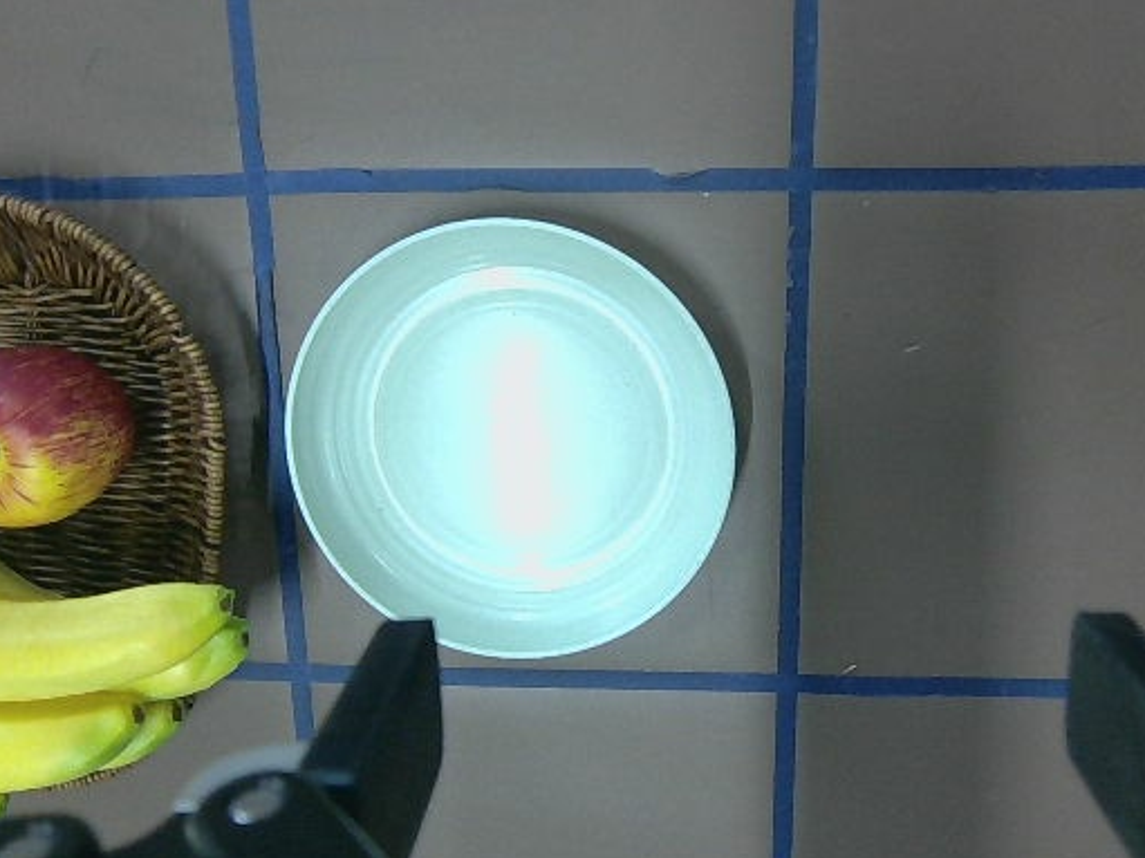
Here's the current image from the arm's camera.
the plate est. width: 19.5 cm.
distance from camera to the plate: 47.0 cm.
